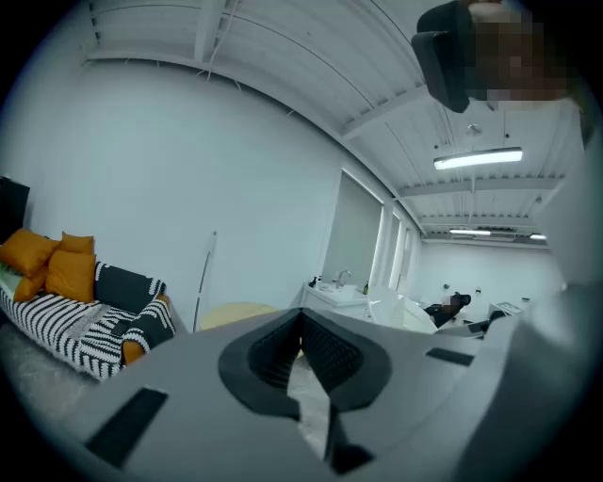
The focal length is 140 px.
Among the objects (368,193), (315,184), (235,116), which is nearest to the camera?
(235,116)

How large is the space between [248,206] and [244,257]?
1.508 ft

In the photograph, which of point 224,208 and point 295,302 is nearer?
point 224,208

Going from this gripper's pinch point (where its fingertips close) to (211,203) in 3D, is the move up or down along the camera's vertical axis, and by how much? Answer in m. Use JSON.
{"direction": "up", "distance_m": 0.357}

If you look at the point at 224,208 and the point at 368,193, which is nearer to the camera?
the point at 224,208

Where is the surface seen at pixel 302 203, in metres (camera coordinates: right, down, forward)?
(0.010, -0.401, 1.529)

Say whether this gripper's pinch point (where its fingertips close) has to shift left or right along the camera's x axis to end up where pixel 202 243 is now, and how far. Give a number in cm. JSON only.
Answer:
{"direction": "left", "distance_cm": 82.3}

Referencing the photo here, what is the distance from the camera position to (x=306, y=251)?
1.586m

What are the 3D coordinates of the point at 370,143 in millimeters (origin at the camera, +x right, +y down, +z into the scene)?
(1004, -1419, 1727)

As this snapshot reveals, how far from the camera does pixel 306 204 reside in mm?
1555

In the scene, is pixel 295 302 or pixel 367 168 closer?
pixel 295 302

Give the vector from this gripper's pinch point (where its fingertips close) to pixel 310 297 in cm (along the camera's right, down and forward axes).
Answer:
(8.3, 55.9, 135.8)

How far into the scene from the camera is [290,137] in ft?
4.587

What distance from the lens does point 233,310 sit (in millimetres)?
759

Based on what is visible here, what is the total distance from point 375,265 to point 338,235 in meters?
1.331

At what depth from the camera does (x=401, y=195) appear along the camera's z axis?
2.582 metres

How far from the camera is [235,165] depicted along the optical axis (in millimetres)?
1122

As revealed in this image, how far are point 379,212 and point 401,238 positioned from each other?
54.24 inches

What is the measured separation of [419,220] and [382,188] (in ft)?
7.244

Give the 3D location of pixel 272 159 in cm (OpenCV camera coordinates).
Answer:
(-29.5, -81.8, 131.1)

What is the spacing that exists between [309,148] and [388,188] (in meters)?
1.824

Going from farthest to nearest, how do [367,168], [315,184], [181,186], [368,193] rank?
[368,193]
[367,168]
[315,184]
[181,186]

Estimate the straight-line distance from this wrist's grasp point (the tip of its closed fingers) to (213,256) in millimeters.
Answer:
1225

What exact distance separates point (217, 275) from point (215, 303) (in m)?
0.264

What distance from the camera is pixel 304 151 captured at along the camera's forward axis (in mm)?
1509

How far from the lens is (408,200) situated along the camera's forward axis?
2877 millimetres

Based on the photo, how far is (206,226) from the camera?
3.405ft
